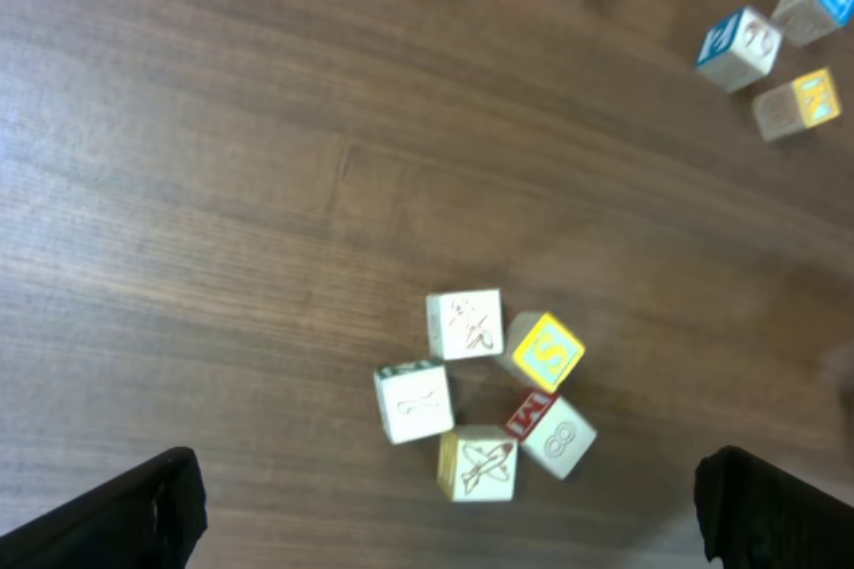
Input: Left or right of the claw is the yellow-topped cube at (546,351)? Answer in a sentence.
Output: To grasp the yellow-topped cube at (546,351), the jaws have to slide right.
Input: Where along the depth axis is the yellow-topped cube at (546,351), counting from the camera? Answer in a sentence.
Output: The z-distance from the camera to the yellow-topped cube at (546,351) is 10 inches.
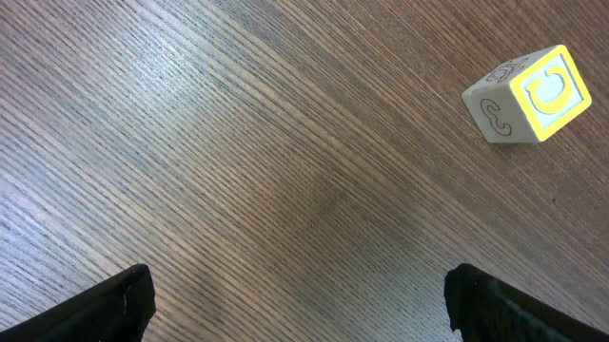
Input: Left or right of the claw is the numbered cube? Answer in a sentence.
Output: To grasp the numbered cube, the jaws have to slide right.
Input: Where along the depth axis is the numbered cube, counting from the camera? Answer in a sentence.
Output: The z-distance from the camera to the numbered cube is 5 inches.
